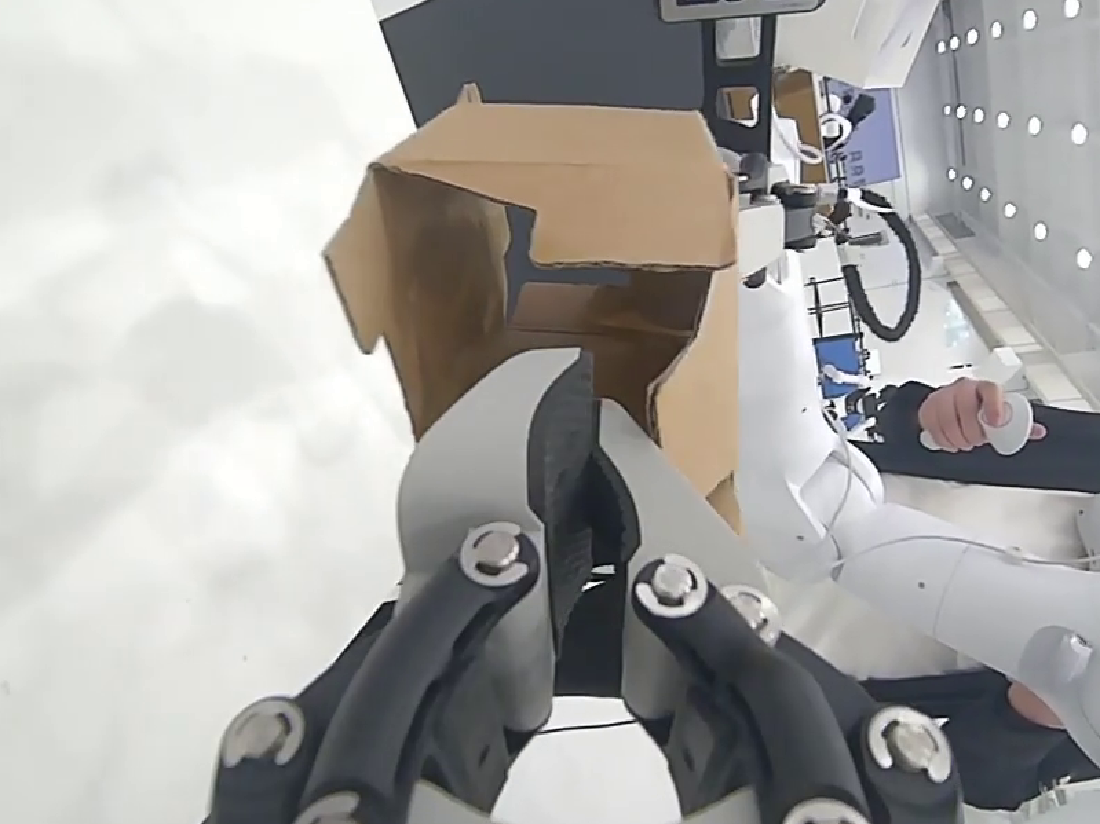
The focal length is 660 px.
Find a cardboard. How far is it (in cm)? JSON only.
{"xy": [432, 275], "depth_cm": 15.8}
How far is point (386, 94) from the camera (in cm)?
59.3
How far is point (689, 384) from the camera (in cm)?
13.6
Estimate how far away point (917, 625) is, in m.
0.489
